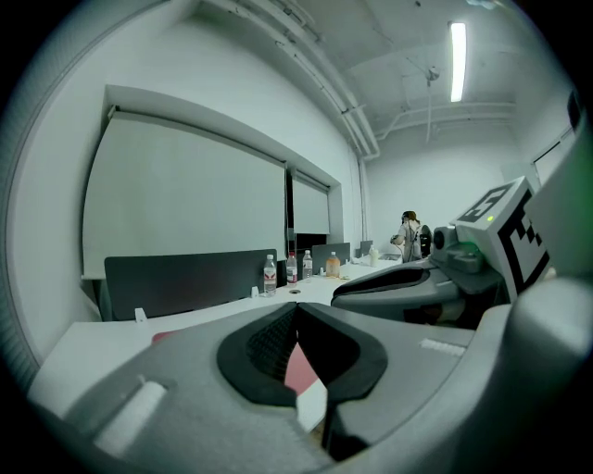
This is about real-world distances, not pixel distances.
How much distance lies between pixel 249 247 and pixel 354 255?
168.9 centimetres

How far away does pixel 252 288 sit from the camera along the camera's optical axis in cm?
69.7

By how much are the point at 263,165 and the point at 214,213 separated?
0.533 m

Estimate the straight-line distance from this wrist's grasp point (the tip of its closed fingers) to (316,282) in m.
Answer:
0.901

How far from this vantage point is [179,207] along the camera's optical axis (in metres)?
0.592

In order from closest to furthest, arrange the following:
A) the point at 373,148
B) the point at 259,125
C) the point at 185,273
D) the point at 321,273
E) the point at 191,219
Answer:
the point at 185,273, the point at 191,219, the point at 259,125, the point at 321,273, the point at 373,148

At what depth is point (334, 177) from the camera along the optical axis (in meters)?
1.567

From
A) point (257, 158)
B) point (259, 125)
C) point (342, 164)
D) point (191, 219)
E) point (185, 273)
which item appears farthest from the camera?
point (342, 164)

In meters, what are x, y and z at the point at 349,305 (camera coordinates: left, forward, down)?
(-0.044, 0.101, 0.057)

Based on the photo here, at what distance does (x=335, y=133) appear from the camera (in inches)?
70.35

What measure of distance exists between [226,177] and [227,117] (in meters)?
0.363

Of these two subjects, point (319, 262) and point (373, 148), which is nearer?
point (319, 262)

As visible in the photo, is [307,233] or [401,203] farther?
[401,203]

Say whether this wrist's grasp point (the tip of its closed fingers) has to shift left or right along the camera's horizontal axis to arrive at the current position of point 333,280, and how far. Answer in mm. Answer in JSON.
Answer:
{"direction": "right", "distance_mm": 275}

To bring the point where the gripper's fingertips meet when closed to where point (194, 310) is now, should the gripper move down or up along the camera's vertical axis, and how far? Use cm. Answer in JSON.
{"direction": "down", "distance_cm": 28.0}

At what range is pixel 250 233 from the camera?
3.009 feet

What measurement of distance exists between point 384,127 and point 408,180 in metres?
1.187

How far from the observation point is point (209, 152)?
0.692 m

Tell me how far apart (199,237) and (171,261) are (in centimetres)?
26.1

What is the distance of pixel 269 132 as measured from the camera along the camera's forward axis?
2.775 feet

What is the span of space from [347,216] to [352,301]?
192.3 cm

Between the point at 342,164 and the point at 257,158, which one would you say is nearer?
the point at 257,158

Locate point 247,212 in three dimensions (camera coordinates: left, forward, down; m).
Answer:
(0.315, 0.900, -0.149)

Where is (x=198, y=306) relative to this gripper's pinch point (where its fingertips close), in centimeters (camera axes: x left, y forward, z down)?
(42.8, 39.1, 26.2)

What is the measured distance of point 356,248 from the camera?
2175 millimetres

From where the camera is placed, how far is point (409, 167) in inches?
85.42

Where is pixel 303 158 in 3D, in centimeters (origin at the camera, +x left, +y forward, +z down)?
(-7.4, 114.9, -67.4)
